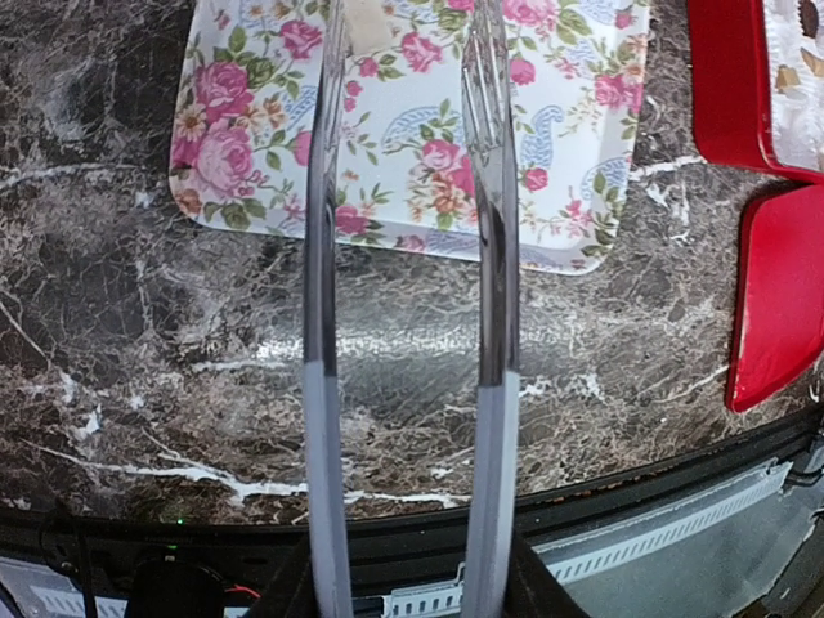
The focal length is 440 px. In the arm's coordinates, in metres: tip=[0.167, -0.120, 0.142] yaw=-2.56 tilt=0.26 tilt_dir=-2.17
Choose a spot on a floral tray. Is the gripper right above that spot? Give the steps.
Floral tray: at (576, 50)
Going straight down, the gripper lands at: (343, 340)
Offset right in the image ~ 0.121 m
Offset up in the image ~ 0.144 m
Image right, in the arm's axes = (cos(yaw), sin(yaw)) = (cos(-2.56), sin(-2.56)) = (-0.836, -0.549)
Image up, in the arm's axes = (-sin(yaw), cos(yaw)) = (0.549, -0.836)
Move = offset right * image right + offset up * image up = 0.121 * (-0.836, -0.549) + 0.144 * (0.549, -0.836) = (-0.022, -0.187) m
Goal = tip + move = (0.167, -0.120) + (-0.022, -0.187) = (0.145, -0.307) m
Distance to move = sqrt((-0.022)**2 + (-0.187)**2) = 0.188 m
Lined up (within 0.02 m)? 0.188 >= 0.02, so no
